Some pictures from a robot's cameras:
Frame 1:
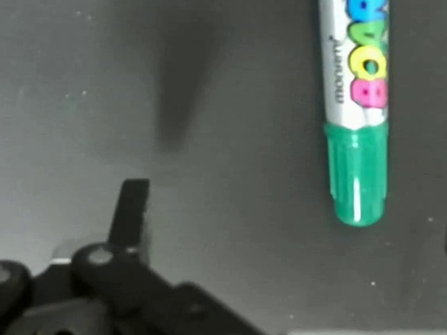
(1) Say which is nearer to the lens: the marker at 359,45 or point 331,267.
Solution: the marker at 359,45
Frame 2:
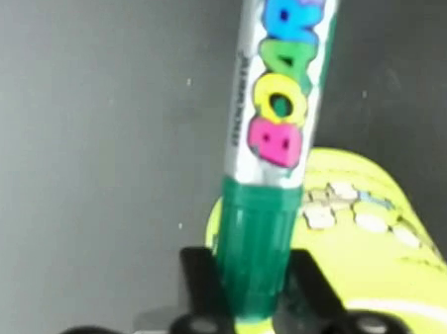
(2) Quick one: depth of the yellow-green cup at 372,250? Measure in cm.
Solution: 23.5 cm
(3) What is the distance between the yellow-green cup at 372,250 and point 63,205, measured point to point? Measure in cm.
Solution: 12.9 cm
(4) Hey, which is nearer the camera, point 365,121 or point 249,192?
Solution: point 249,192
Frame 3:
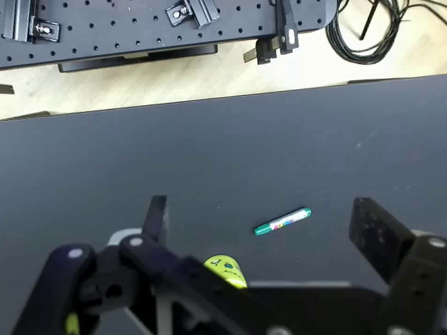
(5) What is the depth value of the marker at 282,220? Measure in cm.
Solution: 69.6 cm
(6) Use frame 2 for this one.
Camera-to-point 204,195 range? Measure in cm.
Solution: 30.1 cm
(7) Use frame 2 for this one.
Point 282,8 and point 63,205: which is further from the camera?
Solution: point 63,205
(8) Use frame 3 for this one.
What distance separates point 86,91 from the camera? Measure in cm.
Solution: 130.1 cm
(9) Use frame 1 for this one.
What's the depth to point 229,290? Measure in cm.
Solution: 20.2 cm
